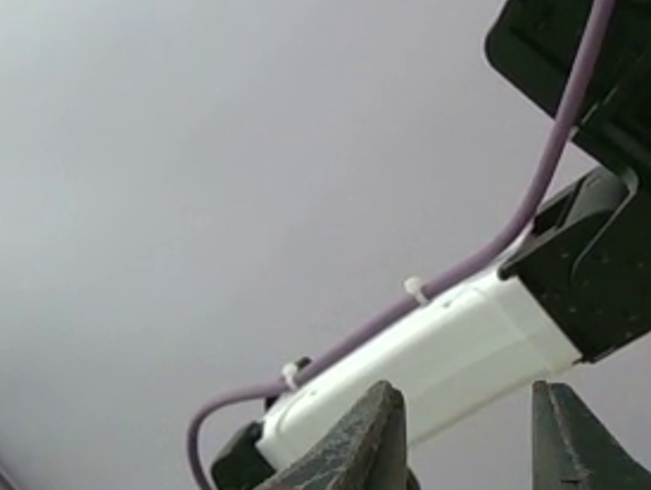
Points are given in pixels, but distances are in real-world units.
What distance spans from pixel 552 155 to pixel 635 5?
64 mm

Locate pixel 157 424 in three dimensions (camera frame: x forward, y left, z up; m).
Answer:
(0.969, 0.163, -0.180)

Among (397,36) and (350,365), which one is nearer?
(350,365)

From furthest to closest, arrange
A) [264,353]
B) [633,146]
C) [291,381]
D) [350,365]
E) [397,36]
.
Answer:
[264,353]
[397,36]
[291,381]
[350,365]
[633,146]

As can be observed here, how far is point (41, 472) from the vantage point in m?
1.011

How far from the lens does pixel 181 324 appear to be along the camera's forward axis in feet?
3.068

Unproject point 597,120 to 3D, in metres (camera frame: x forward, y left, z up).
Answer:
(0.337, -0.101, 0.047)

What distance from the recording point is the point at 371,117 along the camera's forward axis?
2.769 ft

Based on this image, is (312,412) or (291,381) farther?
(291,381)

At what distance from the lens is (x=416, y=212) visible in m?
0.858

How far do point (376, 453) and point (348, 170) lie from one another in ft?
2.470

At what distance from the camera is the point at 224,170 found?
88.6 centimetres

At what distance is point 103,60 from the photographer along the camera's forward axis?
2.901 ft

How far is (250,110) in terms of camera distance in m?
0.866

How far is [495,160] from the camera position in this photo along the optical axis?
0.830m

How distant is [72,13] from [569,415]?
32.74 inches

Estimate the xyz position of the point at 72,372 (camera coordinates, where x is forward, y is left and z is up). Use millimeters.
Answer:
(973, 244, -126)

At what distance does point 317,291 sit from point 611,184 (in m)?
0.554

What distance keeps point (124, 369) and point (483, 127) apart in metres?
0.426

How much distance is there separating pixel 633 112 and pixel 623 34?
29 millimetres

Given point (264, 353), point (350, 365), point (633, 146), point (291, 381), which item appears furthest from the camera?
point (264, 353)

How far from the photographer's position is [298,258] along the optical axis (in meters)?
0.892

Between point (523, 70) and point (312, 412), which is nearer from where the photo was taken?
point (523, 70)
